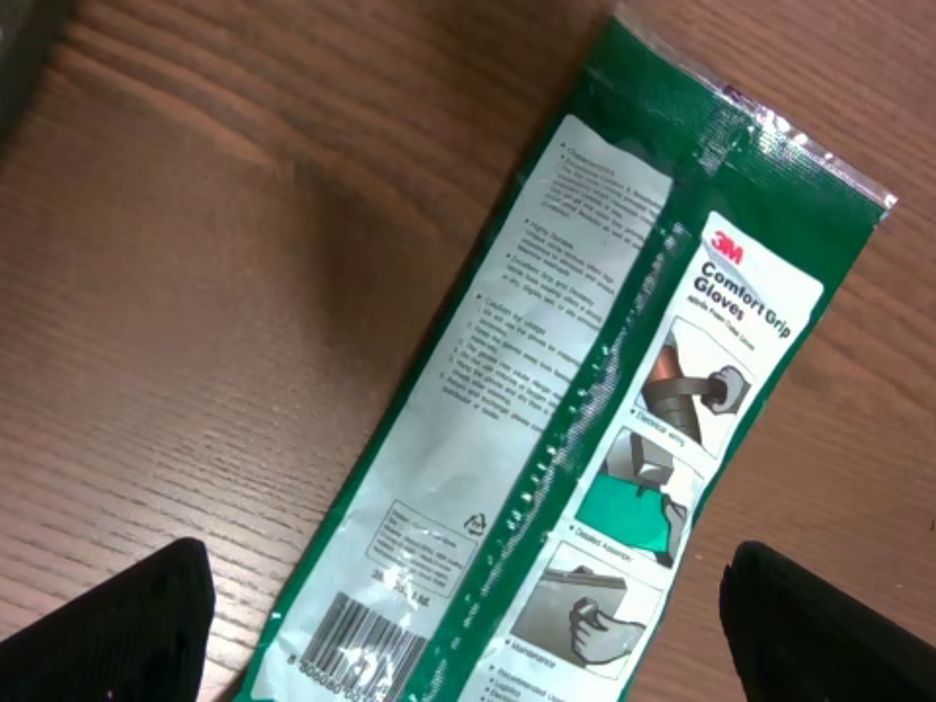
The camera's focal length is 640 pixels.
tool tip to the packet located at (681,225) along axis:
17.0 cm
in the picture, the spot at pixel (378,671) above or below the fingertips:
below
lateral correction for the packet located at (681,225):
right
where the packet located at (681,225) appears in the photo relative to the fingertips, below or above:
above
